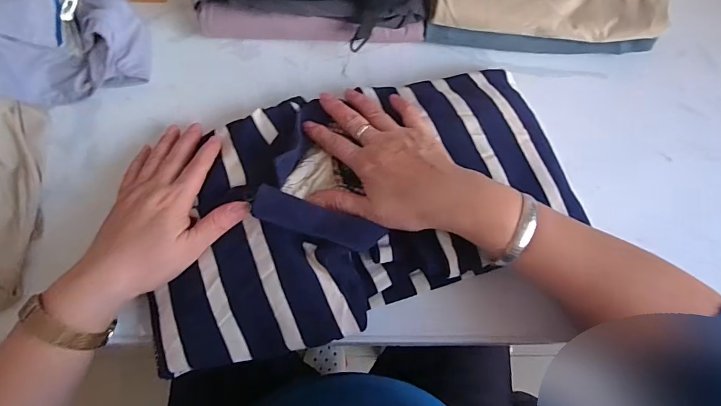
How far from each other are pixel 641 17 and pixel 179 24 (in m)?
0.506

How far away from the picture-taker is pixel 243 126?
397 millimetres

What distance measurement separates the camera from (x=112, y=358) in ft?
1.792

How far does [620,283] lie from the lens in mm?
297

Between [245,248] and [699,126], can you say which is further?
[699,126]

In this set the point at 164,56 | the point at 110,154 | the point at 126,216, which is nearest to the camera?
the point at 126,216

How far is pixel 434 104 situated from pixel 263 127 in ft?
0.560

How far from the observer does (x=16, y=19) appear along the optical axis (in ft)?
1.231

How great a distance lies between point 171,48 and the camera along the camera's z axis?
1.503 feet

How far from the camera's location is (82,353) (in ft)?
0.998

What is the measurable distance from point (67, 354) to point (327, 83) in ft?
1.103

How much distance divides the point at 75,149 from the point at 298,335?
0.293 metres

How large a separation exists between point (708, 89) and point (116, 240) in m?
0.625

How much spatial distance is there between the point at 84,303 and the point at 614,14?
0.563 m

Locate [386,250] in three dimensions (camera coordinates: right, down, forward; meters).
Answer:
(0.022, 0.041, 0.355)

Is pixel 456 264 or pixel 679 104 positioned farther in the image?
pixel 679 104

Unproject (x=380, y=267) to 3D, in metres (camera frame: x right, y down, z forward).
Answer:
(0.018, 0.056, 0.357)

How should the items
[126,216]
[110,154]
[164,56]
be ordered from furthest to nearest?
[164,56]
[110,154]
[126,216]

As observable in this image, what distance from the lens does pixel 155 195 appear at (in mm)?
340

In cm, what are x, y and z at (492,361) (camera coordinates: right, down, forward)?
(17.5, 21.0, 54.0)

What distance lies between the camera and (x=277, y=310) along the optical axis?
0.327 meters

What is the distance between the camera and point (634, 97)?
1.532ft

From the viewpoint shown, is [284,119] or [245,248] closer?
[245,248]
